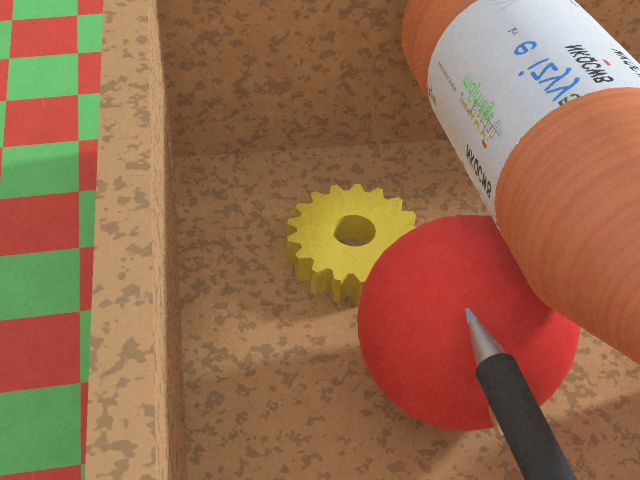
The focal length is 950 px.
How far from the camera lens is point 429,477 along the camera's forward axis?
309mm

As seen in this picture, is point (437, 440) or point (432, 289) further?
point (437, 440)

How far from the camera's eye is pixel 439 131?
0.418m

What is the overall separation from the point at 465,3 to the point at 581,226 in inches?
4.53

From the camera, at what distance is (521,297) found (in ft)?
0.904

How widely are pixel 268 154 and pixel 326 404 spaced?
0.129 m

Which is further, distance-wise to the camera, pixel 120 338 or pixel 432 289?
pixel 432 289

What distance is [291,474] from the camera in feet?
1.010

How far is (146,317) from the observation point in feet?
0.663

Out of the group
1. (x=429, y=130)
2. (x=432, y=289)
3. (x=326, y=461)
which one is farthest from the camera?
(x=429, y=130)

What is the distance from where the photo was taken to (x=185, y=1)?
353mm

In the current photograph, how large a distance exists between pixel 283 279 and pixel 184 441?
83 millimetres

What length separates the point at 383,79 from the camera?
1.288 feet

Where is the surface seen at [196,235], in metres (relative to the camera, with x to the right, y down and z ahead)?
(-0.049, -0.002, 0.378)

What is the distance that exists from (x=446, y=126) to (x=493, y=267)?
5.4 cm

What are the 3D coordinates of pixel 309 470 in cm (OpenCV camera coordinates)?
(-0.3, 7.5, 30.9)

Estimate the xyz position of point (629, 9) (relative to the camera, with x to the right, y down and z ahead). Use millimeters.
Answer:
(125, -93, 383)

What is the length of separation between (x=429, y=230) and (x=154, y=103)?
0.301 ft

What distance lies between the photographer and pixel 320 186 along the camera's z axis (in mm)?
399

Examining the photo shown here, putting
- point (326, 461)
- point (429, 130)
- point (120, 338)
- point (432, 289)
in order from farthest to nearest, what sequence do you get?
point (429, 130), point (326, 461), point (432, 289), point (120, 338)

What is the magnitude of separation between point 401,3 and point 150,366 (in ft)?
0.718

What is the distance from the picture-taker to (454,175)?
1.333ft

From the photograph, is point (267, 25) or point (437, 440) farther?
point (267, 25)
